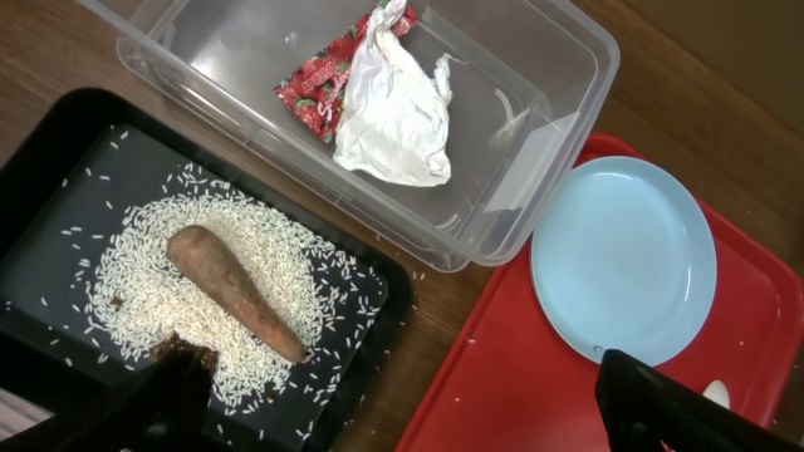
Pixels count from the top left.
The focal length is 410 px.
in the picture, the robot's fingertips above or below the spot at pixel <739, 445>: above
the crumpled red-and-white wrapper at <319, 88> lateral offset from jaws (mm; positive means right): -64
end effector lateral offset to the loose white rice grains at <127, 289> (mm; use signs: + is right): -198
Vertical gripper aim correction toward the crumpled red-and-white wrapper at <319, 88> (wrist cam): up
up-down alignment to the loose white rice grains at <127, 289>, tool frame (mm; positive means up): -96
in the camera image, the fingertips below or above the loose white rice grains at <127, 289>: below
